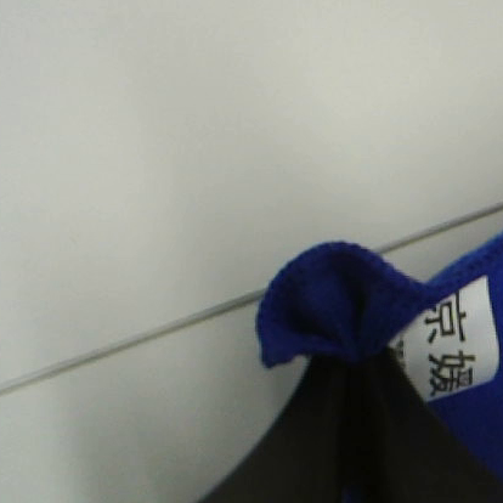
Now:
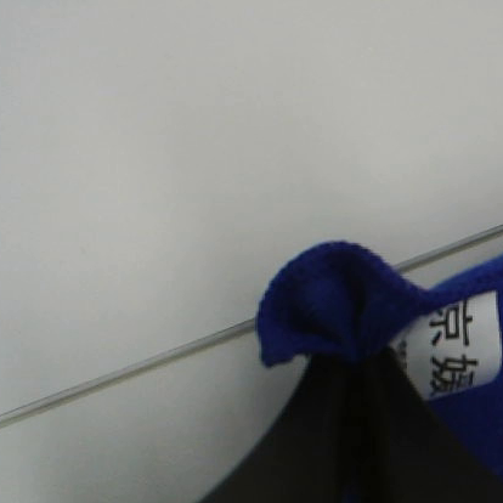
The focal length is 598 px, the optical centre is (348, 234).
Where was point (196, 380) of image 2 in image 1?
[187, 351]
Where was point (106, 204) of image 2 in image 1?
[104, 193]
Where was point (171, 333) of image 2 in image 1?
[165, 310]
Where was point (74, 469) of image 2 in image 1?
[82, 426]
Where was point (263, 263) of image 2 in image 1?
[246, 249]
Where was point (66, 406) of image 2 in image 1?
[73, 372]
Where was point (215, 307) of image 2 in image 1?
[204, 288]
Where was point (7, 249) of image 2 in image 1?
[15, 232]
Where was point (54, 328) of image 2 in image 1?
[60, 304]
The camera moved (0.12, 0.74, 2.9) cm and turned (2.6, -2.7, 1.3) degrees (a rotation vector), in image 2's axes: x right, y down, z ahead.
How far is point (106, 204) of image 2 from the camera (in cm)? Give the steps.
Same point in image 1: (104, 193)
Lens distortion: small
Corrected for the turn = (104, 193) rotated by (-2.6, 2.7, -1.3) degrees = (136, 226)
Disparity in x = 136 − 106 = 30 px
Pixels from centre = 136 − 348 = -212 px
Depth = (focal length × move right − pixels from centre × move ahead) ÷ disparity = (598 × 0.12 − (-212) × 2.9) ÷ 30 = (71.76 − (-614.8)) ÷ 30 = 686.56 ÷ 30 = 22.9 cm
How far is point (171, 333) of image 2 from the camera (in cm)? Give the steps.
Same point in image 1: (165, 310)
Lens distortion: small
Corrected for the turn = (165, 310) rotated by (-2.6, 2.7, -1.3) degrees = (196, 340)
Disparity in x = 196 − 171 = 25 px
Pixels from centre = 196 − 348 = -152 px
Depth = (focal length × move right − pixels from centre × move ahead) ÷ disparity = (598 × 0.12 − (-152) × 2.9) ÷ 25 = (71.76 − (-440.8)) ÷ 25 = 512.56 ÷ 25 = 20.5 cm
